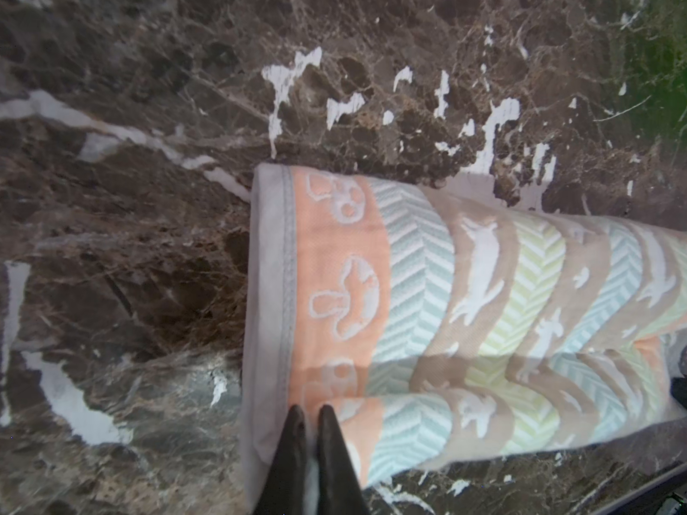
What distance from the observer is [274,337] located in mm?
90

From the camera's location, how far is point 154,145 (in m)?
0.095

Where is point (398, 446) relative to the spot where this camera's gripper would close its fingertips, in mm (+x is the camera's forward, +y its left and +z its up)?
(15, -32, -13)

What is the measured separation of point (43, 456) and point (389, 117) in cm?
19.1

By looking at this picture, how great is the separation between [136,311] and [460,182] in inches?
6.54

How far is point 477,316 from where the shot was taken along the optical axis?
4.92 inches

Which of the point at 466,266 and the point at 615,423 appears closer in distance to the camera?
the point at 466,266

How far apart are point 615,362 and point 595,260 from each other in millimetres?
76

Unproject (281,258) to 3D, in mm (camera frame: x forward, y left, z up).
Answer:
(89, 20, 0)

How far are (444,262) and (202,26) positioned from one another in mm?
117

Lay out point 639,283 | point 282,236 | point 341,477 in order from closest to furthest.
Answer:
1. point 341,477
2. point 282,236
3. point 639,283

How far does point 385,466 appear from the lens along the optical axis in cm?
10.7

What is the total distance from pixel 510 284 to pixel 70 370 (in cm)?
17.2

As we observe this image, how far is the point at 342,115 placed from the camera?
0.418 feet

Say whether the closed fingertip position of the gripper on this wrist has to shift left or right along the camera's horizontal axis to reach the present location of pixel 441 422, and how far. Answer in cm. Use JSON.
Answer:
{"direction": "right", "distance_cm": 5.0}

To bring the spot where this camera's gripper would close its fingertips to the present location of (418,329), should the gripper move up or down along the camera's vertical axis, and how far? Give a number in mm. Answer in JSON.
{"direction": "up", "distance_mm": 25}

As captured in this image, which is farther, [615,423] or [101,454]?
[615,423]

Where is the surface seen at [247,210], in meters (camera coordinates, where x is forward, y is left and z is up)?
(0.115, 0.040, 0.018)

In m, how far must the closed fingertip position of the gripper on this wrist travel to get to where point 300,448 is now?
0.021

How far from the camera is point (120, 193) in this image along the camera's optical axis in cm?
9.3

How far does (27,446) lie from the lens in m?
0.092

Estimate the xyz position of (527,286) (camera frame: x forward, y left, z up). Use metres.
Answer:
(0.131, -0.075, -0.011)

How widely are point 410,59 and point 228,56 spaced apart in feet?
0.272

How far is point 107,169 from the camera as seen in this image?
90mm

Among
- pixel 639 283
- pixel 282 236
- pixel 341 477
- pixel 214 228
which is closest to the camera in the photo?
pixel 341 477

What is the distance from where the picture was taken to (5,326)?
0.083 m
